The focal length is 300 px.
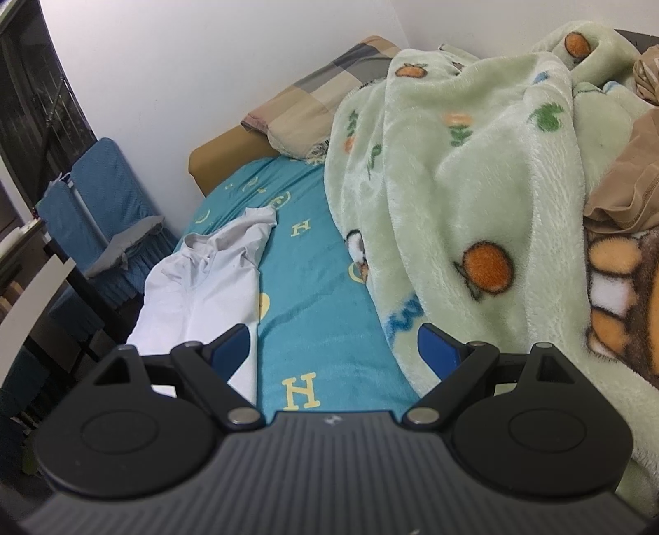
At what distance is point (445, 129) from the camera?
319 millimetres

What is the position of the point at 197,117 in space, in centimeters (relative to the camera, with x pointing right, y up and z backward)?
(-59.9, 58.9, -114.7)

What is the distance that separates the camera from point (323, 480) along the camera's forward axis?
0.039 meters

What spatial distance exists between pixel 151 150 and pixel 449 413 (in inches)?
60.15

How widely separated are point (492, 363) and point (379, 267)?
26.1 centimetres

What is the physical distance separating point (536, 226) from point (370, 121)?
0.364 metres

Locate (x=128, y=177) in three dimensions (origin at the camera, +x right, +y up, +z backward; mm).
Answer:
(-995, 364, -1207)

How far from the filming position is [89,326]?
113.6 centimetres

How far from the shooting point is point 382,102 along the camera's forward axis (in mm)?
457

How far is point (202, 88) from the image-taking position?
1082mm

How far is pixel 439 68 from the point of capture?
1.289ft

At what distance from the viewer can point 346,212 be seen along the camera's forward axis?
18.84 inches

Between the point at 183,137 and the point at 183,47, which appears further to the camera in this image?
the point at 183,137

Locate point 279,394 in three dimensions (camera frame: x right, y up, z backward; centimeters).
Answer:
(-6.0, -15.6, -31.0)

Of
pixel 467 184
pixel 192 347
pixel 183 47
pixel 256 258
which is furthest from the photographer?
pixel 183 47

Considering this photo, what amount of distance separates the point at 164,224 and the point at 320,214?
1.151 meters

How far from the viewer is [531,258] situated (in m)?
0.171

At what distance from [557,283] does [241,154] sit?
3.858ft

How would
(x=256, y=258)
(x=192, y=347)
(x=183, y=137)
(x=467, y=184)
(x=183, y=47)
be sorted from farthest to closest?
(x=183, y=137), (x=183, y=47), (x=256, y=258), (x=467, y=184), (x=192, y=347)

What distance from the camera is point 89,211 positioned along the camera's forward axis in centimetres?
122.7

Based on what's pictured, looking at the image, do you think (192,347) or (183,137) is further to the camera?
(183,137)

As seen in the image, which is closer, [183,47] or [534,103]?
[534,103]

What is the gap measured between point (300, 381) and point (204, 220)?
0.708 meters
